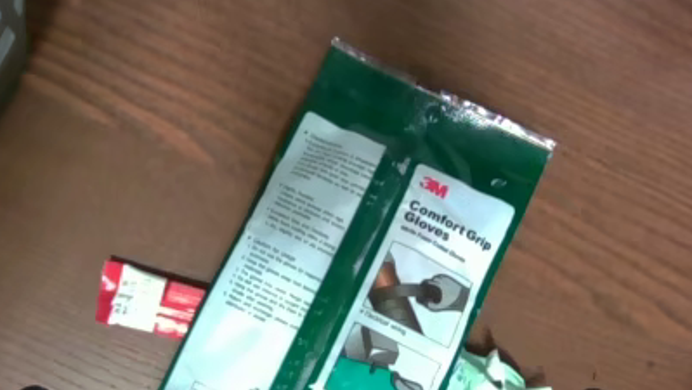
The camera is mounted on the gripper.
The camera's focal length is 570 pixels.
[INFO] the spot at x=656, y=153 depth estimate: 37.4 cm.
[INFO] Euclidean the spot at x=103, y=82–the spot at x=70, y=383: 16.8 cm.
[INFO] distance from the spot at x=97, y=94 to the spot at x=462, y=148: 20.7 cm.
